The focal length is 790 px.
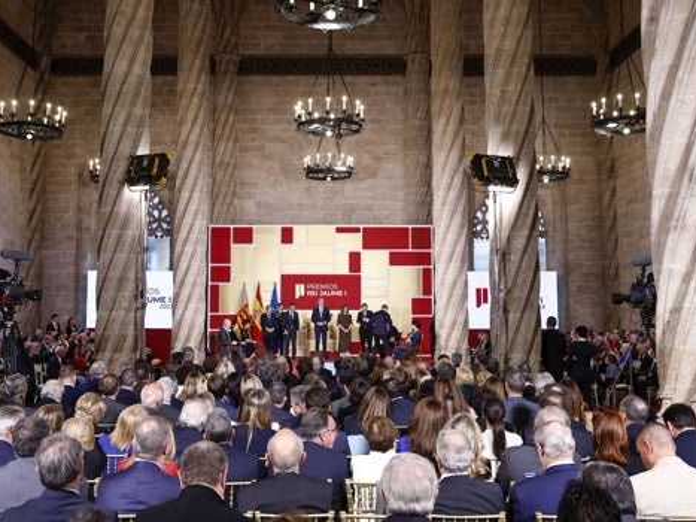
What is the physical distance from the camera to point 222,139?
2482 centimetres

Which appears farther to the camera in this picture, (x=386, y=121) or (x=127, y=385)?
(x=386, y=121)

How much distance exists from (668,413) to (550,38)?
23.5 m

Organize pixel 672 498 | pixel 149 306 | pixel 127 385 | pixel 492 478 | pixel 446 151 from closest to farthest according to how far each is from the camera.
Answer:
pixel 672 498 < pixel 492 478 < pixel 127 385 < pixel 446 151 < pixel 149 306

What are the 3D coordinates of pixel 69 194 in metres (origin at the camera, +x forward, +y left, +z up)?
(24.97, 8.88, 2.12)

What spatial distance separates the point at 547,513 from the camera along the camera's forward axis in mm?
3840

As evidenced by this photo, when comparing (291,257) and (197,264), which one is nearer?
(197,264)

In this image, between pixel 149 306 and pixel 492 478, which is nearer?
pixel 492 478

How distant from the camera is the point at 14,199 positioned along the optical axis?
75.8ft

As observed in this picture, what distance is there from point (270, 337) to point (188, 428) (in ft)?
53.8

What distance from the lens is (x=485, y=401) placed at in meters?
5.61

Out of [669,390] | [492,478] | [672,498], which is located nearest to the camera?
[672,498]

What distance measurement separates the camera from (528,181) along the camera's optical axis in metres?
13.0

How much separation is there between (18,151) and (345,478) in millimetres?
21606

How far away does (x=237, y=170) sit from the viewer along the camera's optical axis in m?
26.0

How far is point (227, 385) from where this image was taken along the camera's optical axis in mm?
7935

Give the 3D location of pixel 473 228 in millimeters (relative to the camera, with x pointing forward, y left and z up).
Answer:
(26002, -4078, 1045)

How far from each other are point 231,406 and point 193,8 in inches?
559

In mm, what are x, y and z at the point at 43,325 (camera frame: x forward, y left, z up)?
(24573, 9548, -2036)

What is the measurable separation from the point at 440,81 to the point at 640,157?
7.93 meters

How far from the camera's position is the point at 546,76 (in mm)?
26463

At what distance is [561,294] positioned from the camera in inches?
1005

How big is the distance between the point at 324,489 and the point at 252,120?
914 inches
